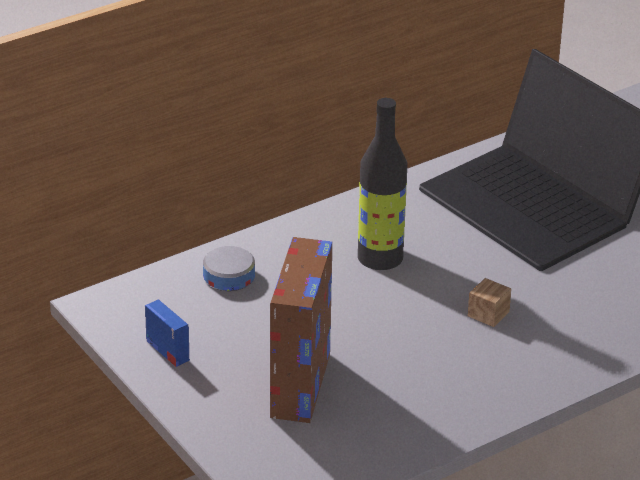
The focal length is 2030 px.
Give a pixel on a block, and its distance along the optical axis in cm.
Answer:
(489, 302), 319.5 cm

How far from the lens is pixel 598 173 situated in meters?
3.467

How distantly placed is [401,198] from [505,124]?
969 millimetres

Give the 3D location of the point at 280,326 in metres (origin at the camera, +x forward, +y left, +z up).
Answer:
(2.925, 0.057, -0.125)

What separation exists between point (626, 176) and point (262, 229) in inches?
24.48

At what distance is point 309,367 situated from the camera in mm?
2960

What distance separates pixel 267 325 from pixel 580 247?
1.827 feet

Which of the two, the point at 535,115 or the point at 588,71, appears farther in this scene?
the point at 588,71

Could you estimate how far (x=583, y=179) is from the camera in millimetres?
3493

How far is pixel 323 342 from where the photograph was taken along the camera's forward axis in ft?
10.044

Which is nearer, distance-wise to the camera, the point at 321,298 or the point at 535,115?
the point at 321,298

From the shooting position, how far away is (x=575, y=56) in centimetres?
557.8

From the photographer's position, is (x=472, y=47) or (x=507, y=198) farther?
(x=472, y=47)

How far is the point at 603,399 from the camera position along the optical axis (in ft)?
10.188

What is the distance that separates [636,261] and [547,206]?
0.638 ft

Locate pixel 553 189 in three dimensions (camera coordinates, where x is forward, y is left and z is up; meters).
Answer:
(3.510, -0.405, 0.088)

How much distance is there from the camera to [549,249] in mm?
3369

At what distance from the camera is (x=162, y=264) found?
3.340 meters

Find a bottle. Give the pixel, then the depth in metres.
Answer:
(382, 195), 3.247 metres
